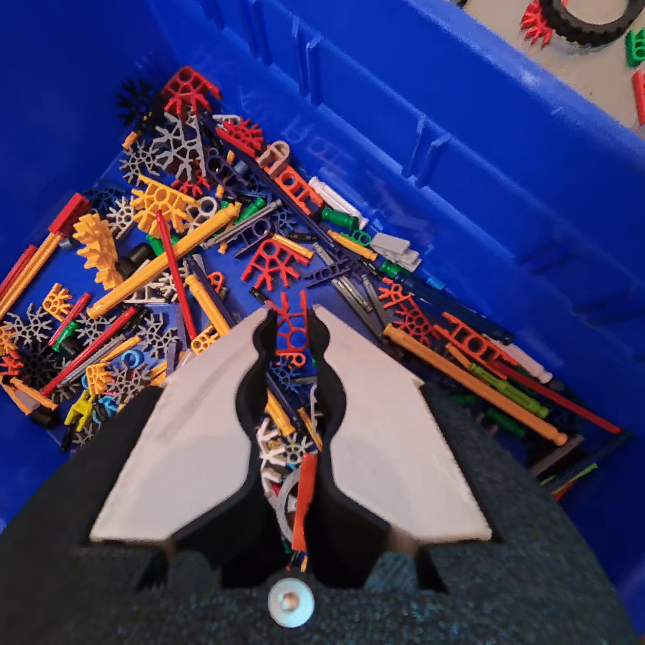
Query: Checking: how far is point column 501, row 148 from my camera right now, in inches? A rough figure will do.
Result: About 4 inches.
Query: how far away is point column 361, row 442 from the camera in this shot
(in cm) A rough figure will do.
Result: 8 centimetres.
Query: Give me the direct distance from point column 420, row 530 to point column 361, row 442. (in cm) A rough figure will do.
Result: Approximately 2 centimetres.
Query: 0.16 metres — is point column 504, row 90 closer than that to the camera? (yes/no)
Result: yes
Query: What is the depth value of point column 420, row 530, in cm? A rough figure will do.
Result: I'd say 6 centimetres.
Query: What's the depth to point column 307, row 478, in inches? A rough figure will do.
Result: Somewhere near 6 inches.
